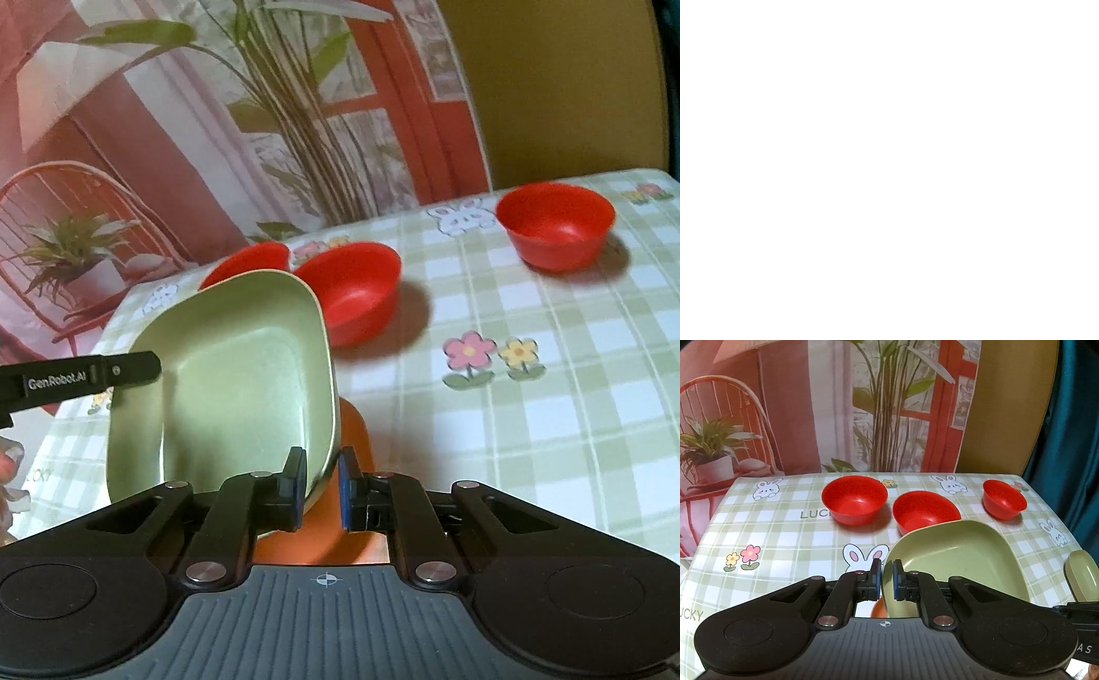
> How much distance separates the camera from the green checked cloth at [784, 538]?
a. 301 millimeters b. 74 millimeters c. 150 millimeters d. 604 millimeters
a
> What is the direct line distance between the printed backdrop at [836, 405] and the light green square plate at [957, 562]?
a. 384 millimeters b. 182 millimeters
a
> What's the depth to the light green square plate at [957, 562]?
a. 341 millimeters b. 53 millimeters c. 98 millimeters d. 183 millimeters
d
